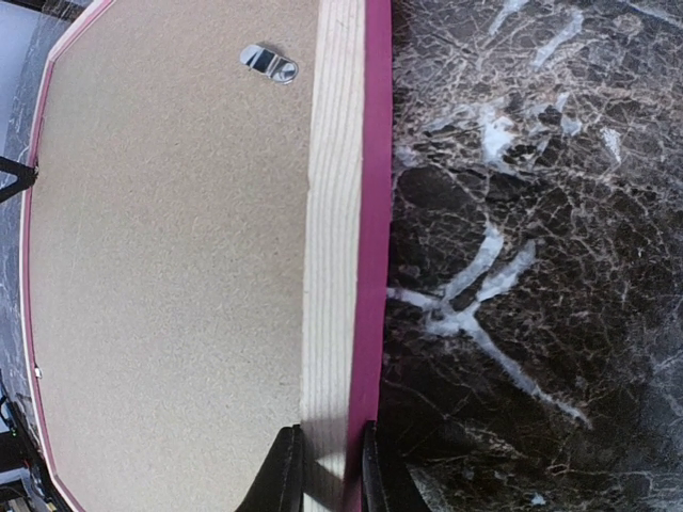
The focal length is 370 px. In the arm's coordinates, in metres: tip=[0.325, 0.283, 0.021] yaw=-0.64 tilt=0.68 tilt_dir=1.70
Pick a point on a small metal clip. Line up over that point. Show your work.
Small metal clip: pixel (259, 59)
Spot straight below the gripper: (333, 442)
Gap right in the picture ≈ -0.026 m
Gap up in the picture ≈ 0.119 m
Picture right, in the arm's axes = (cos(yaw), sin(yaw)) = (cos(-0.64), sin(-0.64)) = (0.802, -0.597)
Picture up, in the arm's axes = (-sin(yaw), cos(yaw)) = (0.597, 0.802)
Move = gap right × picture right + gap up × picture up = -0.026 × (0.802, -0.597) + 0.119 × (0.597, 0.802) = (0.050, 0.111) m
New position = tip + move = (0.325, 0.283) + (0.050, 0.111) = (0.375, 0.394) m
Length of the move = √(0.050² + 0.111²) = 0.122 m
Lined up before moving (within 0.02 m)? 0.122 ≥ 0.02, so no
